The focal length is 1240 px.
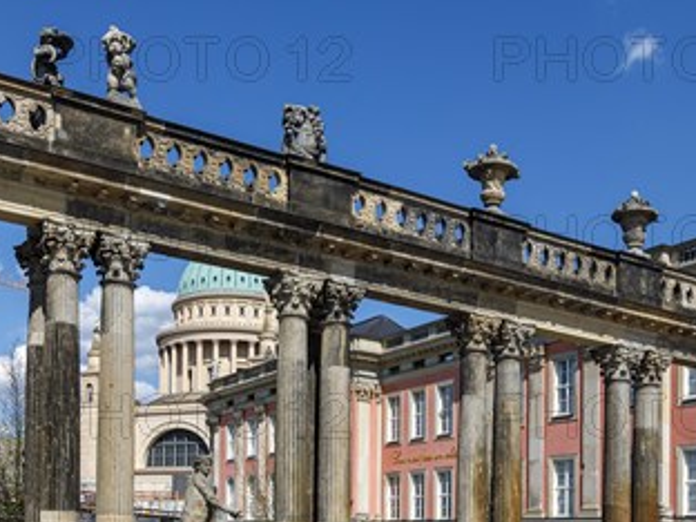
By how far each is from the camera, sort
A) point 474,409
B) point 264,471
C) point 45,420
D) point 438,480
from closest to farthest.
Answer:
1. point 45,420
2. point 474,409
3. point 438,480
4. point 264,471

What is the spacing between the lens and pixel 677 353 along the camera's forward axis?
28238mm

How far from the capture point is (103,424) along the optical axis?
19124 mm

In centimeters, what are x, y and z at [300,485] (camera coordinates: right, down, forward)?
(-82, 383, 2101)

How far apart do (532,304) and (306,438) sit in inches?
250

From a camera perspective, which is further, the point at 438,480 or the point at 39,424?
the point at 438,480

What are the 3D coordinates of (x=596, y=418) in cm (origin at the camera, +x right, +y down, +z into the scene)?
(956, 607, 4827)

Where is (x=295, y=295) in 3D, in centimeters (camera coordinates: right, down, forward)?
(-91, 60, 2142)

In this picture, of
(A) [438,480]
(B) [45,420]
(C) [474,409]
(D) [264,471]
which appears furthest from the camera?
(D) [264,471]

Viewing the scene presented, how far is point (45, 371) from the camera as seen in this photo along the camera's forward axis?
18.8m

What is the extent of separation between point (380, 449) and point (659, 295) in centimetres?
3710

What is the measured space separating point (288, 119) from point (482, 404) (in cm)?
665

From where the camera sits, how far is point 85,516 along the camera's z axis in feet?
244

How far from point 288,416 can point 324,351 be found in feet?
4.67

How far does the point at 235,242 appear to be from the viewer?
68.0 feet

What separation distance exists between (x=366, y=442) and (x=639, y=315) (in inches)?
1478

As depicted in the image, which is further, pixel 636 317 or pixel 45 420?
pixel 636 317

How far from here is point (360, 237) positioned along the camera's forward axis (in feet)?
72.1

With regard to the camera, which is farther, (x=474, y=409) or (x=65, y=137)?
(x=474, y=409)

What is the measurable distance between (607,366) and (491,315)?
4.04 m

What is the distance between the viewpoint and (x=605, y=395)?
27088 millimetres

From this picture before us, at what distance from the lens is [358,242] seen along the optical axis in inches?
864

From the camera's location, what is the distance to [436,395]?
58395mm
